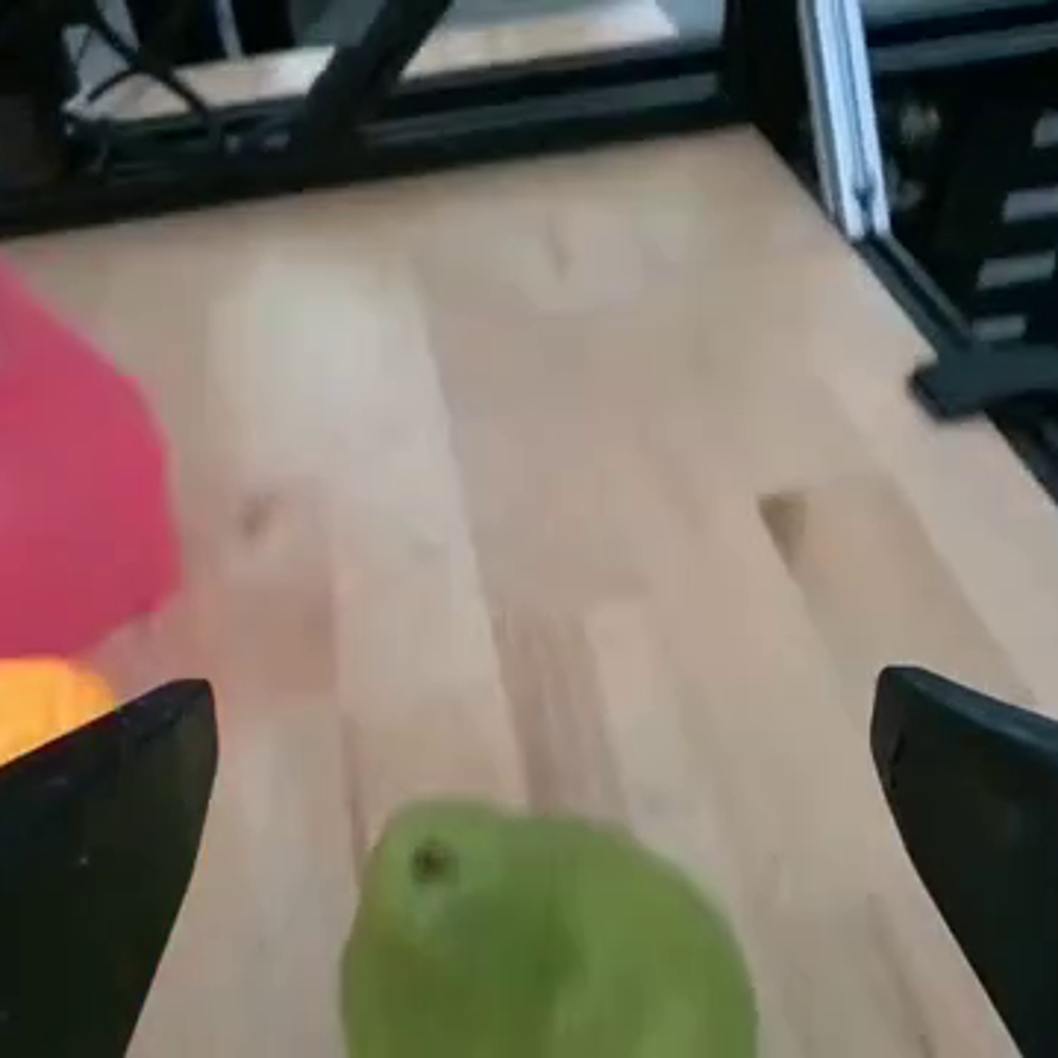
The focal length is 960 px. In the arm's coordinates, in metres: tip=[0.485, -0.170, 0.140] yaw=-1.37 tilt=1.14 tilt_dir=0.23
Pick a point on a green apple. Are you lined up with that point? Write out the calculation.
Green apple: pixel (539, 944)
Spot straight below the gripper: (538, 908)
Offset right in the picture ≈ 0.000 m
Offset up in the picture ≈ -0.004 m
Picture right, in the arm's axes = (cos(yaw), sin(yaw)) = (cos(-1.37), sin(-1.37)) = (0.199, -0.980)
Picture up, in the arm's axes = (-sin(yaw), cos(yaw)) = (0.980, 0.199)
Move = offset right × picture right + offset up × picture up = 0.000 × (0.199, -0.980) + (-0.004) × (0.980, 0.199) = (-0.004, -0.001) m
Goal = tip + move = (0.485, -0.170) + (-0.004, -0.001) = (0.481, -0.171) m
Distance to move = √((-0.004)² + (-0.001)²) = 0.004 m
Lined up (within 0.02 m)? 0.004 < 0.02, so yes
